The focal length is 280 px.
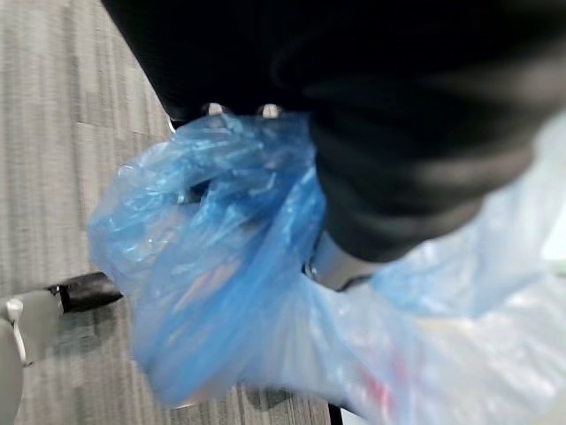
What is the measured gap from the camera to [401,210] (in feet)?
0.191

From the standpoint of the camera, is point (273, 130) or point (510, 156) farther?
point (273, 130)

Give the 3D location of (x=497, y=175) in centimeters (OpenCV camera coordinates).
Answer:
(3.7, -1.0, 5.0)

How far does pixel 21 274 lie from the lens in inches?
19.30

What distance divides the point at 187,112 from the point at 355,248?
0.236 ft

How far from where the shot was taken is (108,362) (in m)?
0.548

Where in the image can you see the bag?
[231, 266]

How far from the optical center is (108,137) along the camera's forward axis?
597mm

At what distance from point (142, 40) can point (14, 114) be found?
0.671m

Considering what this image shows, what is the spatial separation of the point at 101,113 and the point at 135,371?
0.548m

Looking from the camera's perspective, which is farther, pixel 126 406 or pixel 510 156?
pixel 126 406

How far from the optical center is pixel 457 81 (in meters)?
0.040

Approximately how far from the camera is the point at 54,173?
535 millimetres

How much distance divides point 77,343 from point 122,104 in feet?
1.656

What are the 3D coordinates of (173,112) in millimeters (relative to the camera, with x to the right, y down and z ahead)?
(-40, -40, 95)

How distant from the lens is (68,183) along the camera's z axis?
54.7 cm

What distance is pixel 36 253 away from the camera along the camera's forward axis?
1.661ft

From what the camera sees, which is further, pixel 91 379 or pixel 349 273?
pixel 91 379
